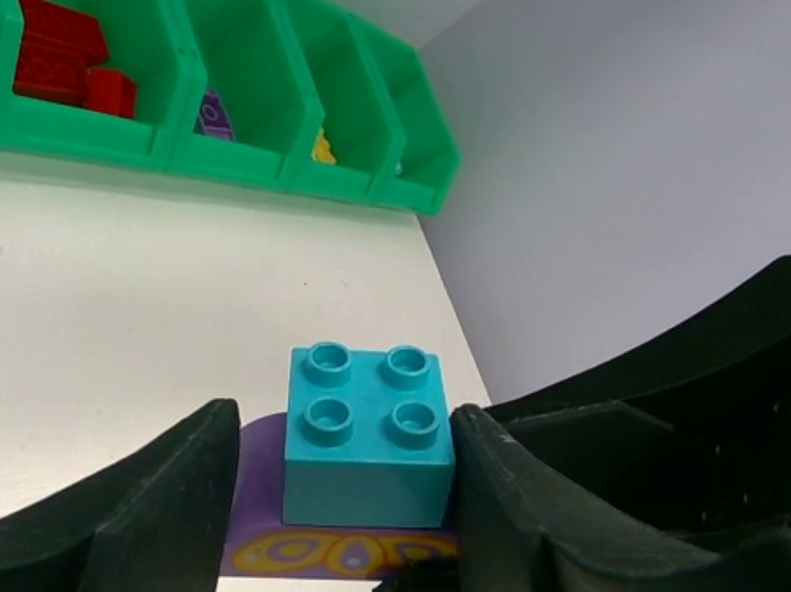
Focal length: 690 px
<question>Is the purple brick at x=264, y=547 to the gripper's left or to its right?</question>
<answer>left</answer>
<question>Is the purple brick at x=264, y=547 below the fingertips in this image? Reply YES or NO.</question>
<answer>YES</answer>
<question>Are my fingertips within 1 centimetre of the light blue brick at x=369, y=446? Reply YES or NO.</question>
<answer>NO</answer>
